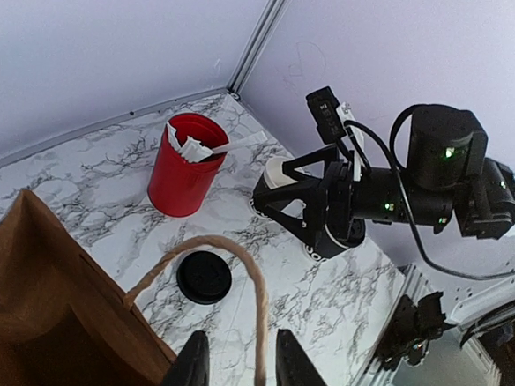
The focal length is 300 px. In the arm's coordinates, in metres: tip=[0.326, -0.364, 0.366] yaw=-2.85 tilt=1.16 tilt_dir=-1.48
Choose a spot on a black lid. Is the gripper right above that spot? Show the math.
Black lid: pixel (203, 273)
Spot straight below the gripper: (144, 374)
Error right in the picture: about 0.072 m
Error up in the picture: about 0.164 m
Picture right, in the arm's axes = (cos(yaw), sin(yaw)) = (cos(-2.85), sin(-2.85)) = (-0.958, -0.287)
Picture up, in the arm's axes = (-sin(yaw), cos(yaw)) = (0.287, -0.958)
Move = error right * picture right + error up * picture up = 0.072 * (-0.958, -0.287) + 0.164 * (0.287, -0.958) = (-0.022, -0.178) m
New position = tip + move = (0.326, -0.364) + (-0.022, -0.178) = (0.304, -0.542) m
Length of the move = sqrt((-0.022)^2 + (-0.178)^2) = 0.179 m
Lined up (within 0.02 m)? 0.179 >= 0.02, so no
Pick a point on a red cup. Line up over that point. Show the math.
Red cup: pixel (179, 183)
Spot straight below the gripper: (144, 374)
Error right in the picture: about 0.008 m
Error up in the picture: about 0.273 m
Picture right, in the arm's axes = (cos(yaw), sin(yaw)) = (cos(-2.85), sin(-2.85)) = (-0.958, -0.287)
Picture up, in the arm's axes = (-sin(yaw), cos(yaw)) = (0.287, -0.958)
Move = error right * picture right + error up * picture up = 0.008 * (-0.958, -0.287) + 0.273 * (0.287, -0.958) = (0.071, -0.264) m
New position = tip + move = (0.326, -0.364) + (0.071, -0.264) = (0.397, -0.628) m
Length of the move = sqrt(0.071^2 + (-0.264)^2) = 0.273 m
Already lined up (within 0.02 m)? 0.273 >= 0.02, so no
